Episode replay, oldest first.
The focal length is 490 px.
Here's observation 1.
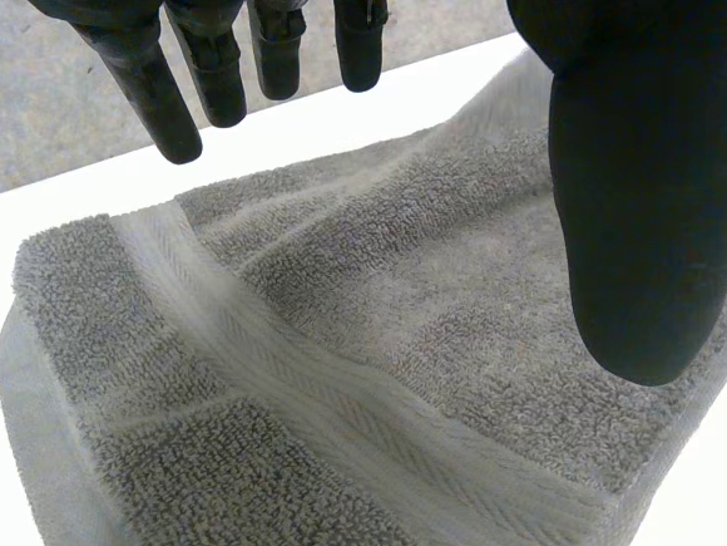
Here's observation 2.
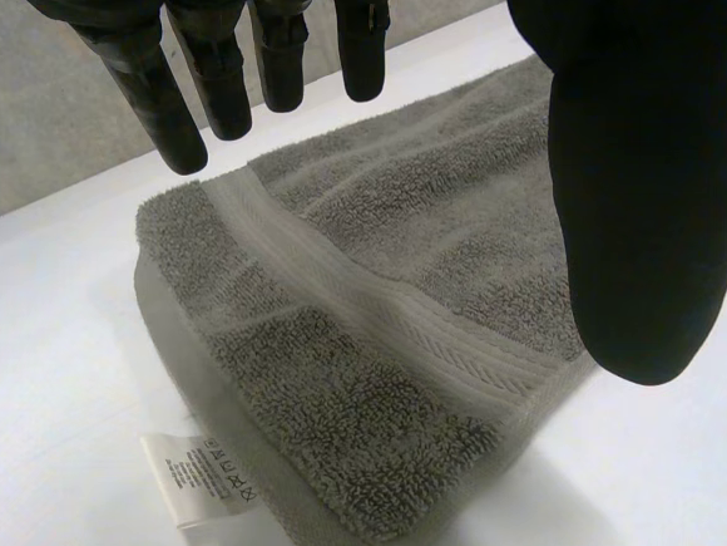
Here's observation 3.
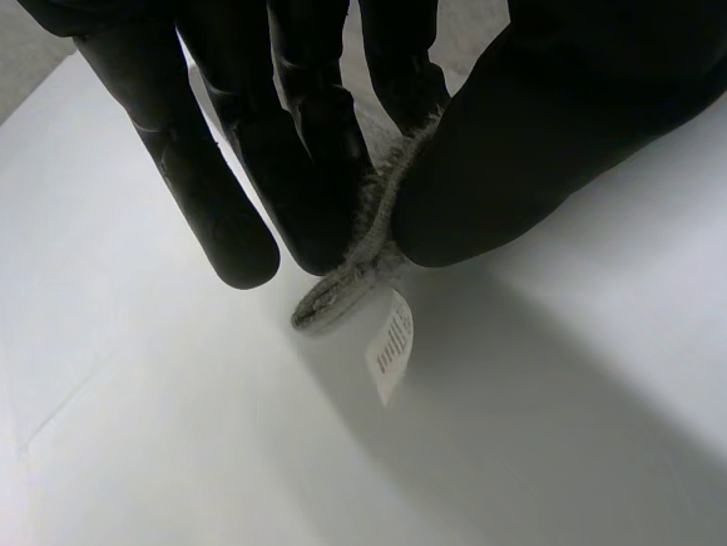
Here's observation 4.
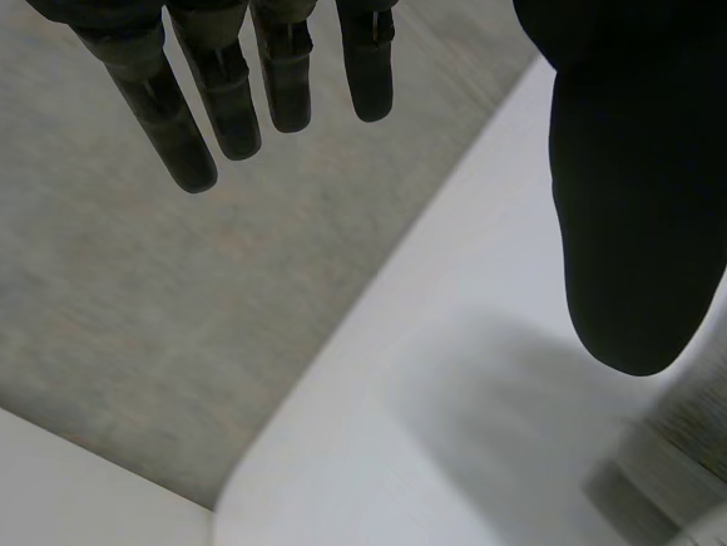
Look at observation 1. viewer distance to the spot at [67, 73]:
57 cm.
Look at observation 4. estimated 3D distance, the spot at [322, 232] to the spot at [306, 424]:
21 cm.
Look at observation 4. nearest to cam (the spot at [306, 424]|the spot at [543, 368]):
The spot at [543, 368].
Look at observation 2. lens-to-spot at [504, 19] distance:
73 cm.
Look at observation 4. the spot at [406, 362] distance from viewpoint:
39 cm.
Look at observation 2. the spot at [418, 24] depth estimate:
77 cm.
